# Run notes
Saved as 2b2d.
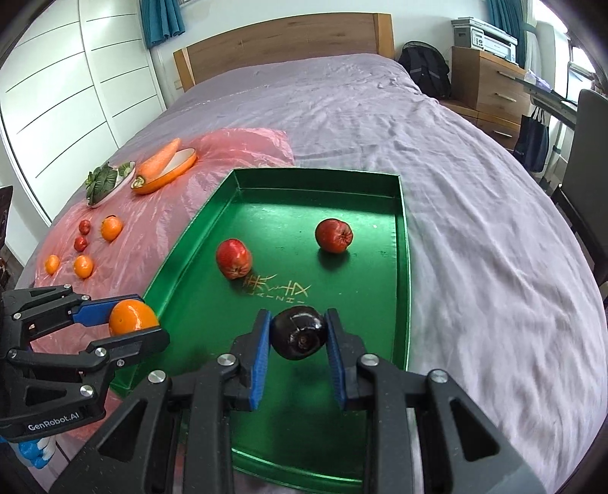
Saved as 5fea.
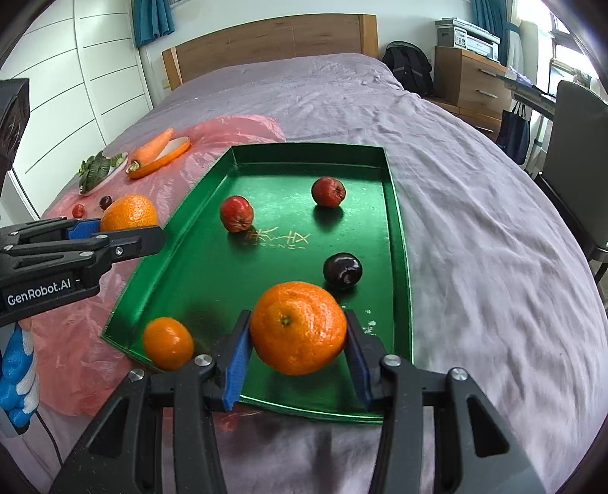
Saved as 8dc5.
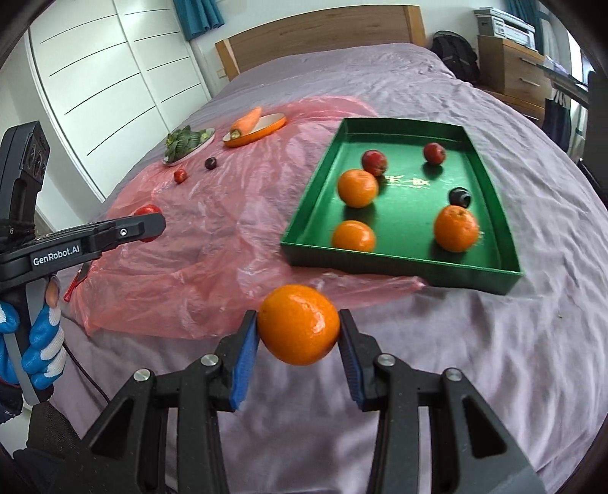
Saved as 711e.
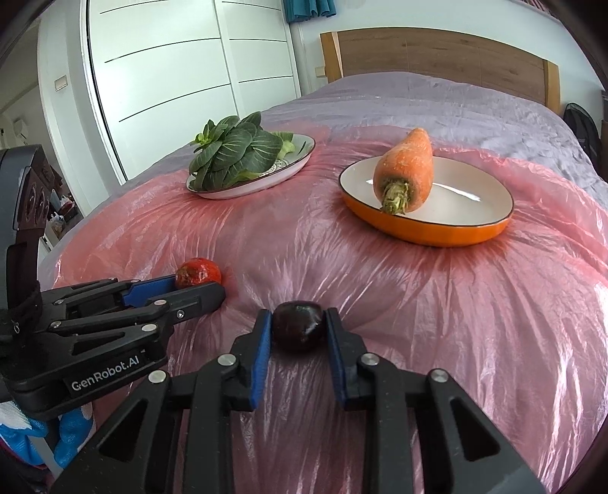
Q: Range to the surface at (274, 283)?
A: About 14.0cm.
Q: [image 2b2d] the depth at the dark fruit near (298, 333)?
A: Estimated at 10.5cm.
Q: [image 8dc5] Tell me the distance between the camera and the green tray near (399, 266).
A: The depth is 17.3cm.
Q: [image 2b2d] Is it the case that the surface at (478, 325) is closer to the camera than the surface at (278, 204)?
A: Yep.
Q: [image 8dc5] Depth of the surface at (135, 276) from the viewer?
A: Estimated at 29.0cm.
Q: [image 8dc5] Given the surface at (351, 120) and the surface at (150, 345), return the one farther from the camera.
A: the surface at (351, 120)
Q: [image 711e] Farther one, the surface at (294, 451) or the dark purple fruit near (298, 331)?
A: The dark purple fruit near (298, 331) is deeper.
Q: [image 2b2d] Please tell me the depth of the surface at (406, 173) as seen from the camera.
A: Somewhere near 29.1cm.
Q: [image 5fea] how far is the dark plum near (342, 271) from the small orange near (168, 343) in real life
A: Looks like 13.0cm.
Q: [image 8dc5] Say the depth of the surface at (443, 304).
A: About 15.5cm.
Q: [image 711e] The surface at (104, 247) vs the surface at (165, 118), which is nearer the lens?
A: The surface at (104, 247) is closer.
